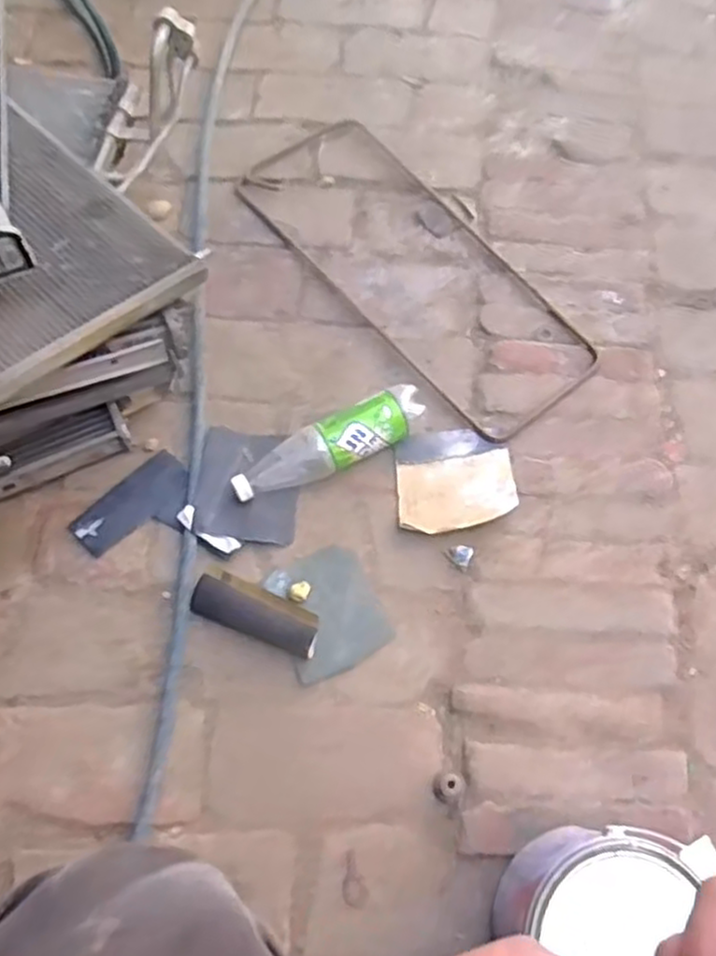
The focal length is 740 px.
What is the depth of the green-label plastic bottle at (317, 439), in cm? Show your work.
Edge pixels: (234, 493), (423, 405)
Physical size ≈ 24.4 cm
Apparent size = sqrt((423 - 234)^2 + (493 - 405)^2) = 208 px
Depth = focal length * physical size / apparent size = 740 * 24.4 / 208 = 86.8 cm
